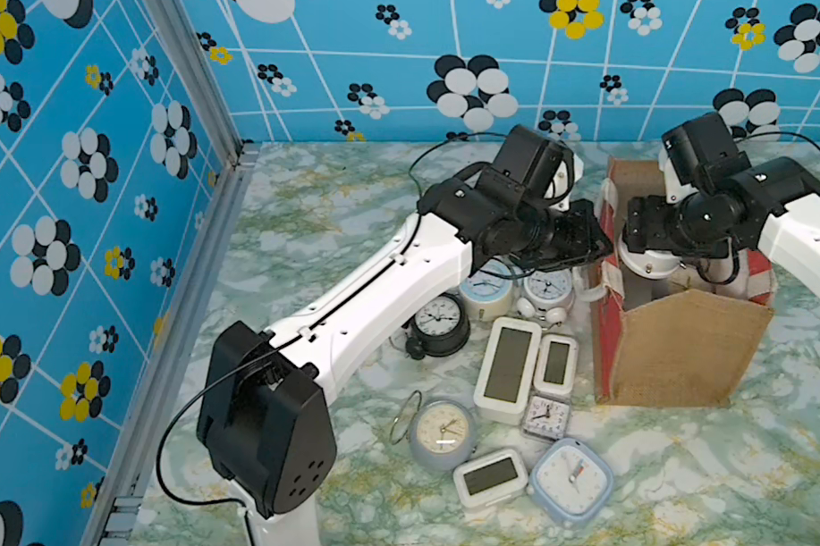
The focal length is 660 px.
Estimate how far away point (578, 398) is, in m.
0.923
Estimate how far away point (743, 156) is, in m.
0.662
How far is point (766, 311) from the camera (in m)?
0.734
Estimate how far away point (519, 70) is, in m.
1.155
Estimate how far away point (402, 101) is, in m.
1.197
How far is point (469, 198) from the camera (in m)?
0.602
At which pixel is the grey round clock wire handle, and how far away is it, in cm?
(440, 432), 84.7 cm
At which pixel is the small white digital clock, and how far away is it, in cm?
(555, 373), 91.6 cm
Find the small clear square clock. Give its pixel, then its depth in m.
(545, 417), 0.881 m
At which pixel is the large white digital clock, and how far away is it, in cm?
(504, 388), 89.1 cm
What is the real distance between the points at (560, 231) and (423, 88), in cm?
56.5
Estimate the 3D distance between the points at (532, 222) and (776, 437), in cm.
49.7
